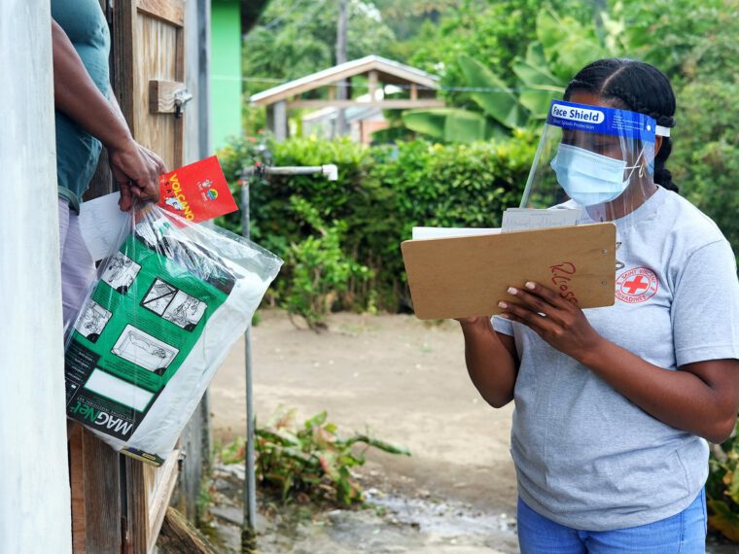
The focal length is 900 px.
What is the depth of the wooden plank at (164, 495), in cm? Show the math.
Edges: (175, 449), (149, 553)
True span ≈ 35.3 cm
Span in pixels = √((175 − 149)² + (553 − 449)²) = 107 px
Depth = focal length × true span / span in pixels = 900 × 35.3 / 107 = 296.9 cm
